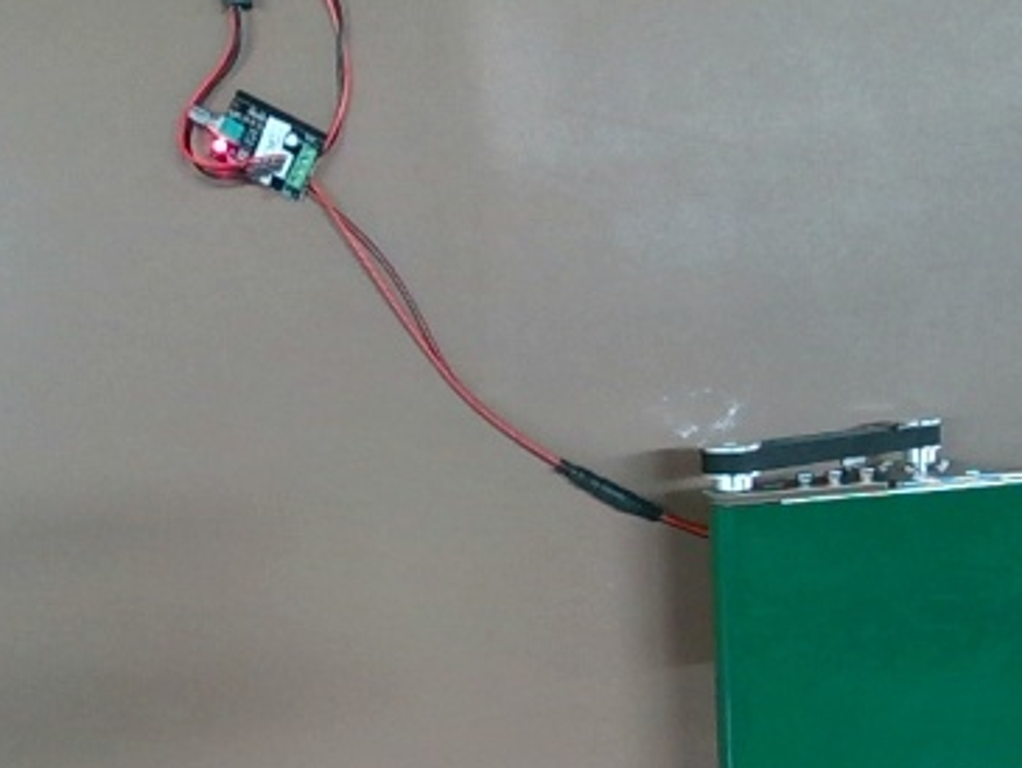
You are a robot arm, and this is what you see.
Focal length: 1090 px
From one end to the other, the small circuit board at column 267, row 138 is roughly 5.0 centimeters.
The small circuit board at column 267, row 138 has a width of 3.5 centimeters.
The distance from the camera to the small circuit board at column 267, row 138 is 52.7 centimeters.
